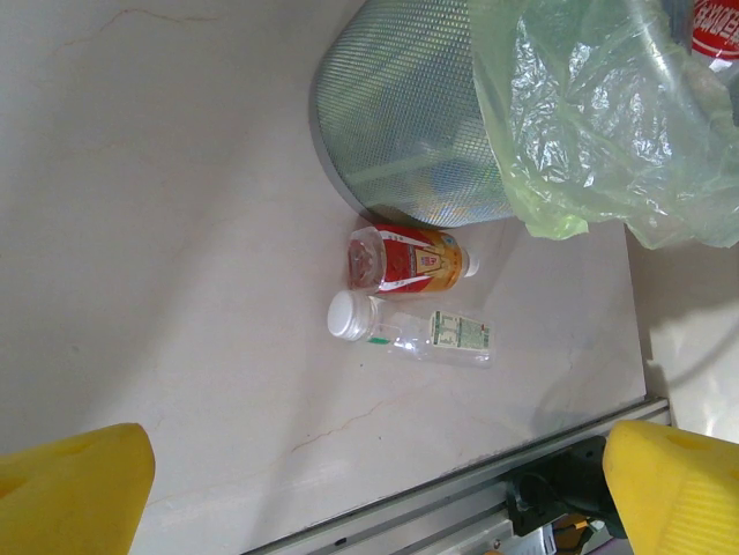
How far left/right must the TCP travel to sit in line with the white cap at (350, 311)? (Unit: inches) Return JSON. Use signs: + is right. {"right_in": -0.7}
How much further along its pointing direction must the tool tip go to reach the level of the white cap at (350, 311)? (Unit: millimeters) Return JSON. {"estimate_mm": 243}
